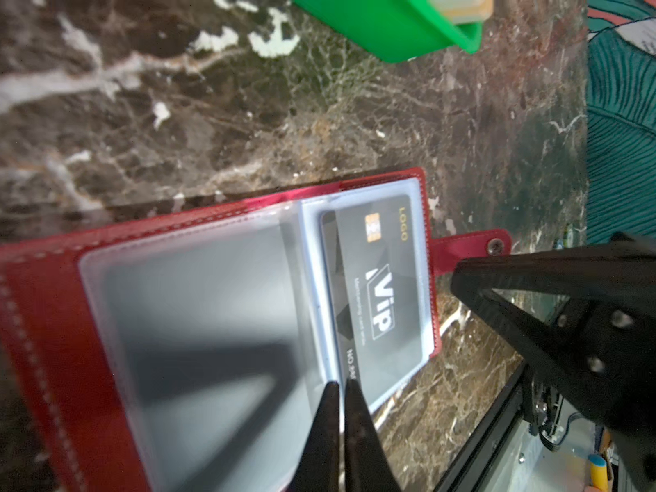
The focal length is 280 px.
Prompt: How far from the camera would you say pixel column 572, row 256 is, in inches?
Response: About 4.8 in.

Prompt: Does pixel column 168, row 166 appear deeper in the image than pixel column 474, row 128?
Response: No.

Prompt: In the actual world, pixel column 168, row 166 is how far from pixel column 355, row 174, in inches?
Response: About 3.0 in.

Prompt: Check whether pixel column 301, row 195 lies at a greater depth than pixel column 534, row 321.
Response: No.

